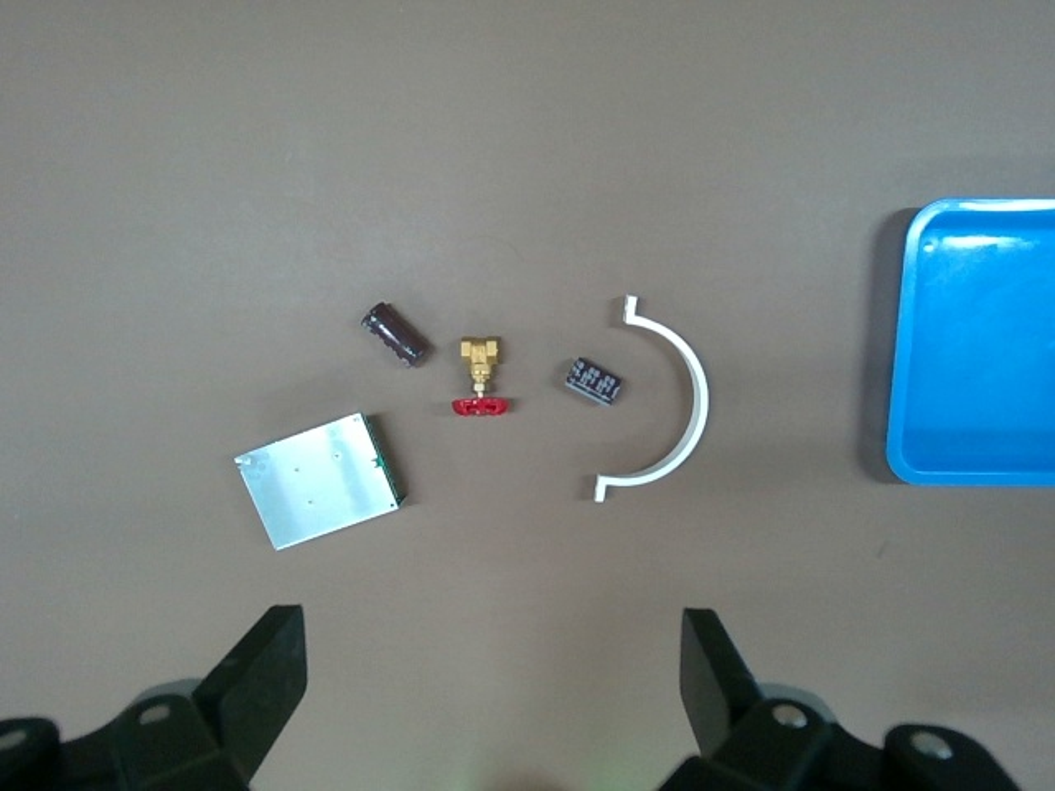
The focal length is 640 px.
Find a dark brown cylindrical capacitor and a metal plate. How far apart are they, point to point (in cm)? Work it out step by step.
Dark brown cylindrical capacitor: pixel (383, 320), depth ≈ 59.1 cm
Metal plate: pixel (317, 482), depth ≈ 60.0 cm
Difference in the image plane ≈ 16.4 cm
Depth difference = 60.0 - 59.1 = 0.9 cm
Straight-line distance = sqrt(difference in the image plane^2 + depth difference^2) = sqrt(16.4^2 + 0.9^2) = 16.4 cm
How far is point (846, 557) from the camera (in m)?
0.646
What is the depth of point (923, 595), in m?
0.651
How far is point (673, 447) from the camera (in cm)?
63.1
